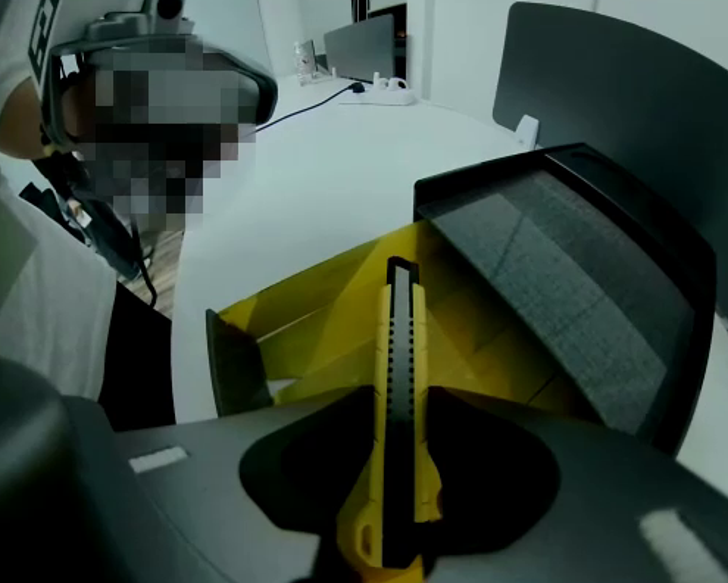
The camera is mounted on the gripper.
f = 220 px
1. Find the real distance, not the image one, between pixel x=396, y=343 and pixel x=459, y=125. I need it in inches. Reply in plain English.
Going straight from pixel x=396, y=343 to pixel x=459, y=125 covers 18.8 in.
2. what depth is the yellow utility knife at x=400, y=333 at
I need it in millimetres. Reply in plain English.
The yellow utility knife at x=400, y=333 is at a depth of 118 mm.
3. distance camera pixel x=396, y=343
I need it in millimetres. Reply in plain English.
Along the camera's viewing axis, pixel x=396, y=343 is 116 mm out.
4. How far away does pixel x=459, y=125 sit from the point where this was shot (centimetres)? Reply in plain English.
In this image, the depth of pixel x=459, y=125 is roughly 36.1 cm.
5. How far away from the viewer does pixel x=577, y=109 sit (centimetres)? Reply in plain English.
The camera sees pixel x=577, y=109 at a depth of 17.6 cm.
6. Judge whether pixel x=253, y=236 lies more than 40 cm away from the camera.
Nope.
